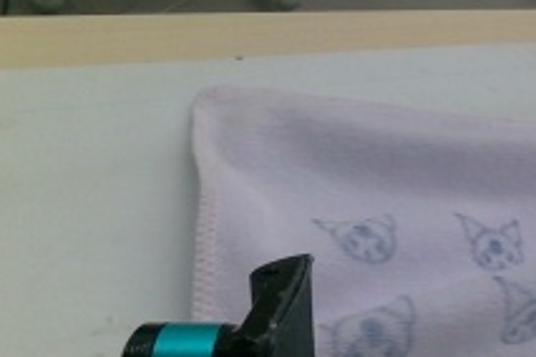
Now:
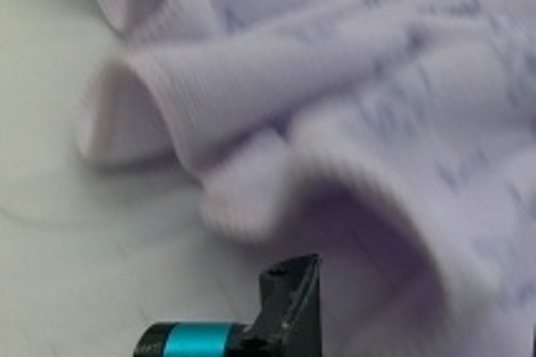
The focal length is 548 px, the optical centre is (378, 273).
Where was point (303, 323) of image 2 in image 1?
on the gripper
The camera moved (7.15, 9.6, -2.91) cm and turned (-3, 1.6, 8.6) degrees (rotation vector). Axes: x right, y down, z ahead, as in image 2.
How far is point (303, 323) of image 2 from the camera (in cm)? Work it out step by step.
In image 1: it moves with the camera, so can't triangulate
Depth: about 8.2 cm
